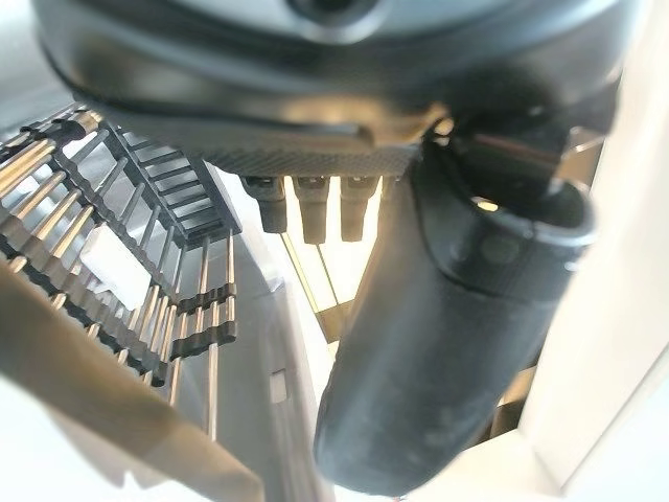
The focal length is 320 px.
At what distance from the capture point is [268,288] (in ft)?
1.816

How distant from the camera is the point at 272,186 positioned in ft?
0.333

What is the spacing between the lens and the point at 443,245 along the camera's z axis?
0.048 m

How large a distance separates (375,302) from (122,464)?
78 mm

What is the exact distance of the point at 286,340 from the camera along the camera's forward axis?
0.483 m

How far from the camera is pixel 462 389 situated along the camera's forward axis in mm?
62

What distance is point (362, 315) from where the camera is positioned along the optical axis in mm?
66

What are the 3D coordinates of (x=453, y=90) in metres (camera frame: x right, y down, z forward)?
(0.017, -0.028, 0.052)

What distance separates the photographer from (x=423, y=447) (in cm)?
7.2

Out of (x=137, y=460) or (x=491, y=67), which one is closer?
(x=491, y=67)

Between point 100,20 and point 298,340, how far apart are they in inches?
18.14

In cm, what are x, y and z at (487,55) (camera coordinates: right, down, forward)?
(2.1, -3.2, 4.9)

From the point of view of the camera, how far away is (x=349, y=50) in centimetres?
4.8

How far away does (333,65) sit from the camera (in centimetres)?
4.9

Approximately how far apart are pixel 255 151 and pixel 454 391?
0.065 metres

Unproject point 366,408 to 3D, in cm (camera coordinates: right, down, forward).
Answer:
(0.4, 3.2, 7.2)

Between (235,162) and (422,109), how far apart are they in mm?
46

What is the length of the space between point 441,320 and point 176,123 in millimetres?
62

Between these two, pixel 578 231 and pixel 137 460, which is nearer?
pixel 578 231

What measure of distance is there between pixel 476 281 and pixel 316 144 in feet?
0.132

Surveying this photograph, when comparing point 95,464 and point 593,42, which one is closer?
point 593,42
